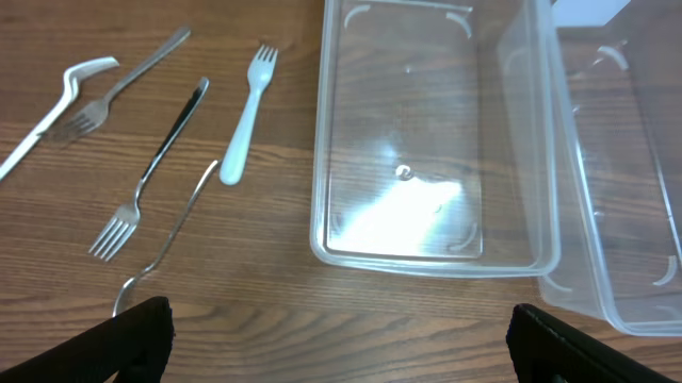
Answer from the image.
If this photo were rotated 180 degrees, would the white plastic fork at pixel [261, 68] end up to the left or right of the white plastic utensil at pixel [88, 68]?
left
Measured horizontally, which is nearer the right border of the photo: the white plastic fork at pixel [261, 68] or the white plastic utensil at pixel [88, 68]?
the white plastic fork
